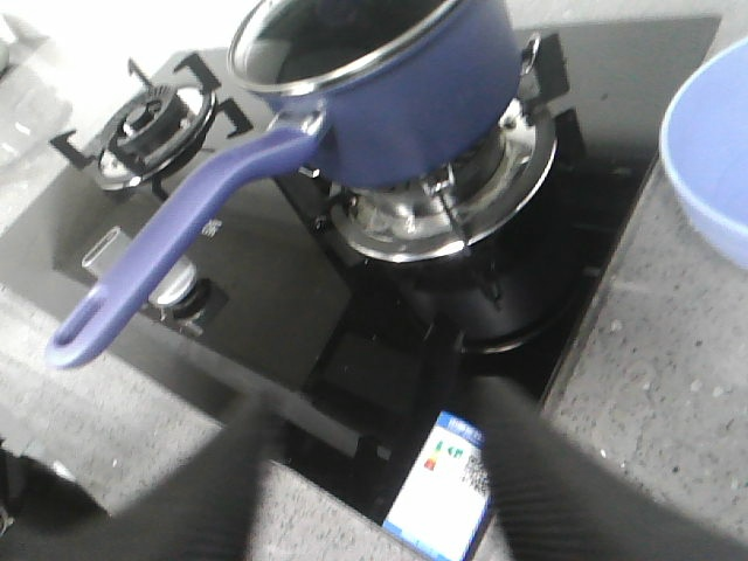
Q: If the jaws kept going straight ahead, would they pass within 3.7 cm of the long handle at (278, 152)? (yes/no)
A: No
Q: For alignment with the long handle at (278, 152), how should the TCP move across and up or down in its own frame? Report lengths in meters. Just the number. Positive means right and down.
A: [-0.049, -0.023]
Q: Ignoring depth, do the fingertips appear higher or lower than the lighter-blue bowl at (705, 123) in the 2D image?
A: Lower
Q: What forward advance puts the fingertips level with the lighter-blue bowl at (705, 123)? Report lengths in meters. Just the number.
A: 0.207
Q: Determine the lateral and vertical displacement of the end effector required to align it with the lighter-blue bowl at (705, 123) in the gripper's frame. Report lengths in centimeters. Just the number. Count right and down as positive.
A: [+17.2, -3.6]
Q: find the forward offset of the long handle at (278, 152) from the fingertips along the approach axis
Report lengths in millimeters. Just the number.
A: 200
